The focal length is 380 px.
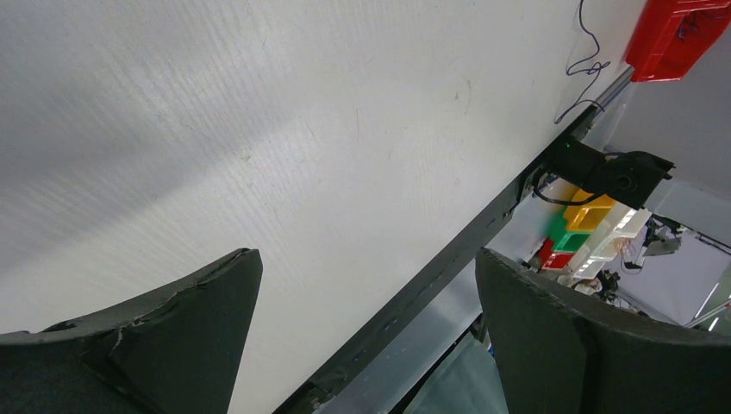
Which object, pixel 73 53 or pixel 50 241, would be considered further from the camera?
pixel 50 241

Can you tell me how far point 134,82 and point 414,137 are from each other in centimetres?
20.1

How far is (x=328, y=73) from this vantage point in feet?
0.672

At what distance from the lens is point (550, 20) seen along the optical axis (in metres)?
0.347

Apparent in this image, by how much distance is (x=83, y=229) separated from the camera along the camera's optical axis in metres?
0.159

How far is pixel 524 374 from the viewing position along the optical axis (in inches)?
3.90

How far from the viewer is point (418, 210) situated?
1.228 ft

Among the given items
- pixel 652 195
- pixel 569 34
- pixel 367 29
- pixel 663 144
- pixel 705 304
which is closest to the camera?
pixel 367 29

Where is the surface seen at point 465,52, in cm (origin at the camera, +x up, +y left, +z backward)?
(11.8, -7.3, -28.1)

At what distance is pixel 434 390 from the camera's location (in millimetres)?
945

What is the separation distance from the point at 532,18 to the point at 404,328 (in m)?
0.444

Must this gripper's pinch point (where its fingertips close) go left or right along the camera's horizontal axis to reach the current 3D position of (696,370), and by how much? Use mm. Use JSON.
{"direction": "right", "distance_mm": 44}

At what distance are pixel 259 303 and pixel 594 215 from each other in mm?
936

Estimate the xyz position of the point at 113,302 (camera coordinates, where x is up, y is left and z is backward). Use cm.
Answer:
(-5.0, 13.4, -19.0)

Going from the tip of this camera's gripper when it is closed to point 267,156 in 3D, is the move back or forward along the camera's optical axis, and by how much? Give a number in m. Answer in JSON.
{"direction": "forward", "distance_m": 0.058}

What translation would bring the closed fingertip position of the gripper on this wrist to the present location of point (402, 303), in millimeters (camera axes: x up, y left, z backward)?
(-113, -46, -350)

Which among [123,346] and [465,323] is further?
[465,323]

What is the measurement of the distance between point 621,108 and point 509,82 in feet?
1.869

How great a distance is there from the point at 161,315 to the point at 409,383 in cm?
86.8

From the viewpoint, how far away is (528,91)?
40.2 centimetres

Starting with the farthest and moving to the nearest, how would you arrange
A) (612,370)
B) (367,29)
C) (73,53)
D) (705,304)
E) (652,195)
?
(705,304) > (652,195) > (367,29) > (73,53) > (612,370)

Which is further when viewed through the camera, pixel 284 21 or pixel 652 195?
pixel 652 195

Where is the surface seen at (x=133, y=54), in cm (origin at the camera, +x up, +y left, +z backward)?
(5.7, 9.0, -13.8)

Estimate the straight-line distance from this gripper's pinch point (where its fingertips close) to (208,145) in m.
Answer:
0.096

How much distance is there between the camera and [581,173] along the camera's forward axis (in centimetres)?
56.5

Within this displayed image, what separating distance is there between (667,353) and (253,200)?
202mm

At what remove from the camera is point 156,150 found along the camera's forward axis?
6.41 inches
